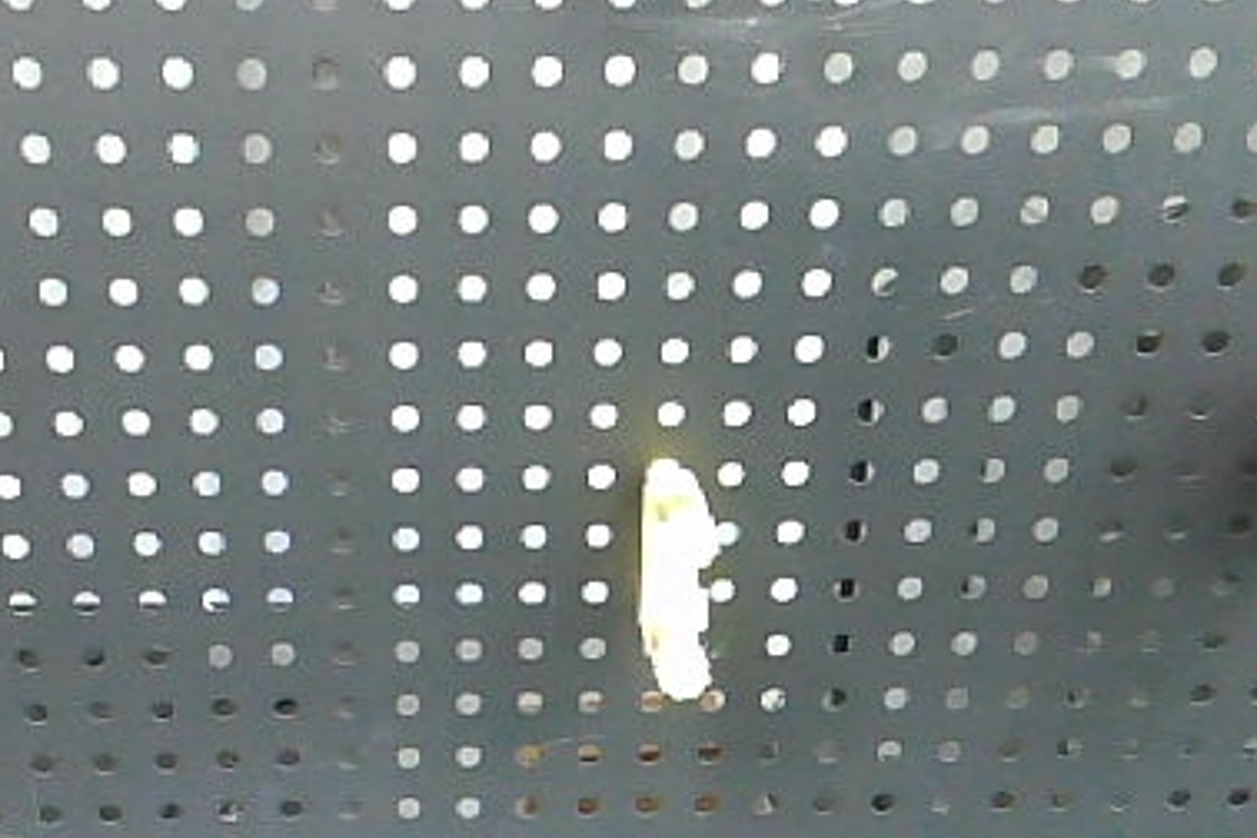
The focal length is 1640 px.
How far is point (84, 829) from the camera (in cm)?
43.5
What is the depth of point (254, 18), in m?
0.346
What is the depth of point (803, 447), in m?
0.392
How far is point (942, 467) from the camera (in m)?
0.396
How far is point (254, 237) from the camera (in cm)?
36.6
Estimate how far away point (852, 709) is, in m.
0.425
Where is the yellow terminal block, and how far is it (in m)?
(673, 606), 0.367 m
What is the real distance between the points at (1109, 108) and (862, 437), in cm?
8.9
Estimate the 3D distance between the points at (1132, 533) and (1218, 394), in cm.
3.9
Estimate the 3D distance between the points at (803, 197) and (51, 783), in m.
0.237
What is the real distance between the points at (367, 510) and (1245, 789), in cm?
24.8
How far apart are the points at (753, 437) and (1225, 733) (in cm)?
15.7
